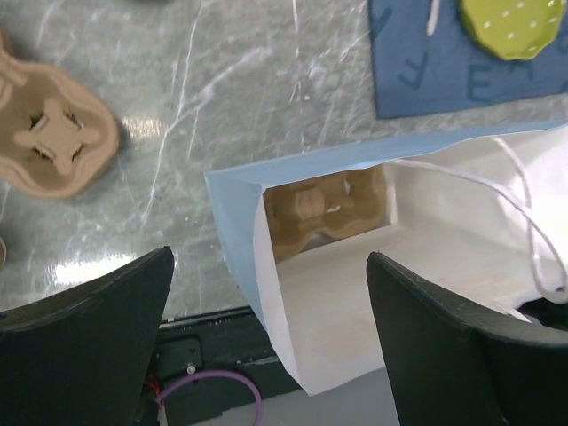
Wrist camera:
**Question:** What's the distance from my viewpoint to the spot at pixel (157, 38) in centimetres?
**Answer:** around 37.6 cm

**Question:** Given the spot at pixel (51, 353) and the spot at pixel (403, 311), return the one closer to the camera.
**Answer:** the spot at pixel (51, 353)

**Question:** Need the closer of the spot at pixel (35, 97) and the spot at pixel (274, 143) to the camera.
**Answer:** the spot at pixel (35, 97)

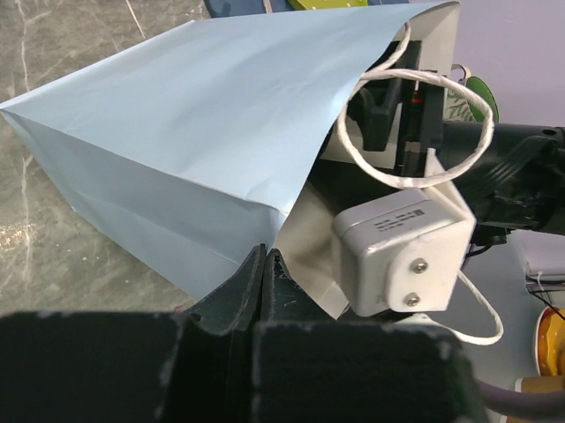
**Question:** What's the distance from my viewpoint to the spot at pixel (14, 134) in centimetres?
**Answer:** around 31.7 cm

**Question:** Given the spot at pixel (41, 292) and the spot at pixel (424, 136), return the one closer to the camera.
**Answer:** the spot at pixel (424, 136)

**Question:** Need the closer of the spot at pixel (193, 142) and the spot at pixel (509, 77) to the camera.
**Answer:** the spot at pixel (193, 142)

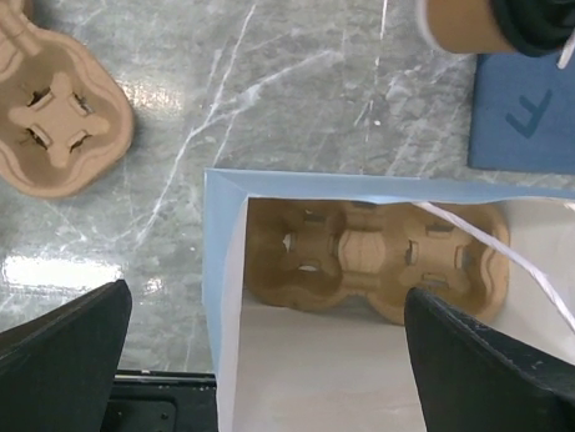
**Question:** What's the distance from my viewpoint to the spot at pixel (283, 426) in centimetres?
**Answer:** around 21.5 cm

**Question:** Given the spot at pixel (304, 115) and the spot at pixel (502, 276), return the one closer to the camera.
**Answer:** the spot at pixel (502, 276)

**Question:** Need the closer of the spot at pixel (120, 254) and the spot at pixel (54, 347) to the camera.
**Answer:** the spot at pixel (54, 347)

